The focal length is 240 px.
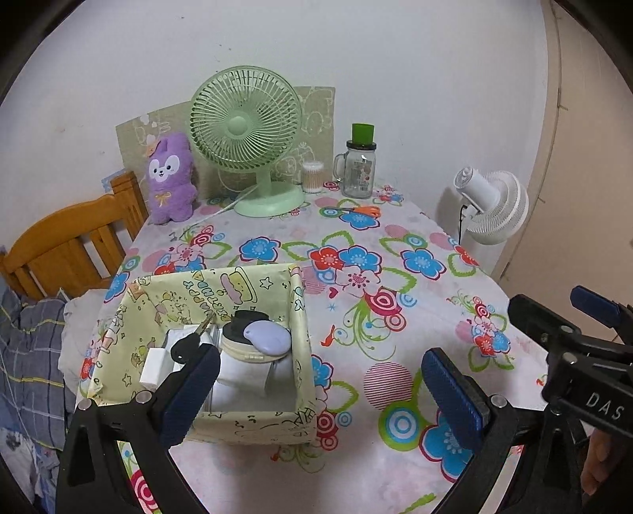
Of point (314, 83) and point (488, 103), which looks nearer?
point (314, 83)

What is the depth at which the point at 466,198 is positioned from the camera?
664mm

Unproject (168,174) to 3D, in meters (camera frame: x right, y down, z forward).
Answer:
(-0.350, -0.238, 0.451)

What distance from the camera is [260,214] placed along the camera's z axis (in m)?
0.510

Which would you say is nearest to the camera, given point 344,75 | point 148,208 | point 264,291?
point 264,291

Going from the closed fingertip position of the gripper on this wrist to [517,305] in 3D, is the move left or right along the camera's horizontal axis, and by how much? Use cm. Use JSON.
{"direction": "right", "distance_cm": 11.4}

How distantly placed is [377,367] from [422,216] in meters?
0.405

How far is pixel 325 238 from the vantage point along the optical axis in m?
0.449

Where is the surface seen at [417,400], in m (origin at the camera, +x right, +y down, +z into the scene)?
(0.108, 0.134, 0.225)

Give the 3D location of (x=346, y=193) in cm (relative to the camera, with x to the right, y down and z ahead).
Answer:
(6.9, -20.8, 58.3)

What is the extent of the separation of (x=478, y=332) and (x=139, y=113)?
0.845 m

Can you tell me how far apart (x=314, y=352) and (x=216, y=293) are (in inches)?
5.09

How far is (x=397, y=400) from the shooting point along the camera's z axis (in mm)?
226

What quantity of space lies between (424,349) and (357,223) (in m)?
0.298

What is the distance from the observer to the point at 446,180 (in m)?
0.770

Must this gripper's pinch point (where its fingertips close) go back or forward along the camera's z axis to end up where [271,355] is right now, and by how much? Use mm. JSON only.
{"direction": "forward", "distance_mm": 82}

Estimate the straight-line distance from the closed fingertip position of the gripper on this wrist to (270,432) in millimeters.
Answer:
78

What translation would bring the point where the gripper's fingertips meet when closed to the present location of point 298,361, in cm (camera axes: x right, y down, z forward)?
(-1.4, 2.6, 3.4)

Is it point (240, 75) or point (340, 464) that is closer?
point (340, 464)

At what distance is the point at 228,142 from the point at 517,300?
1.480ft

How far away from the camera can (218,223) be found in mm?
499

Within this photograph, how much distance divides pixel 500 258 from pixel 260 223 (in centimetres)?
135.1

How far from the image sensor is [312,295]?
0.341 m

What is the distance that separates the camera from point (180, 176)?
46.7 cm

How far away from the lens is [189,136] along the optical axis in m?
0.360

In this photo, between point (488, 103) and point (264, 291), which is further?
point (488, 103)

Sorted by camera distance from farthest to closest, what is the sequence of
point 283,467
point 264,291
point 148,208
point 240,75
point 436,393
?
point 148,208
point 240,75
point 264,291
point 283,467
point 436,393
